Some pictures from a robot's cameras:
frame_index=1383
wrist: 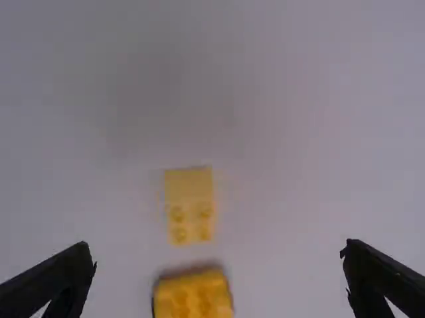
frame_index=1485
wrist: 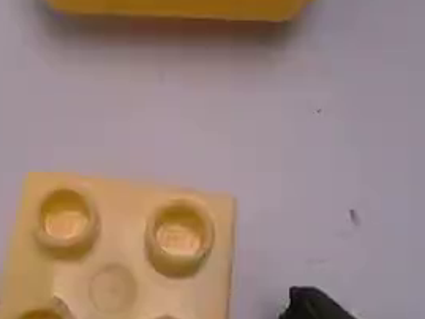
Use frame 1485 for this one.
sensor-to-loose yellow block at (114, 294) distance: 85mm
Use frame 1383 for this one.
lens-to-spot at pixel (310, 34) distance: 165mm
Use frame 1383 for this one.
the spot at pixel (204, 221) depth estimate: 173mm
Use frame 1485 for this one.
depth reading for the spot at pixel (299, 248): 112mm
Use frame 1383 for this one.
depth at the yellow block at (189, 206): 167mm
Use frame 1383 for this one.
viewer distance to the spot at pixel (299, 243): 223mm
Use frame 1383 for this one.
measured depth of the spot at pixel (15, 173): 156mm
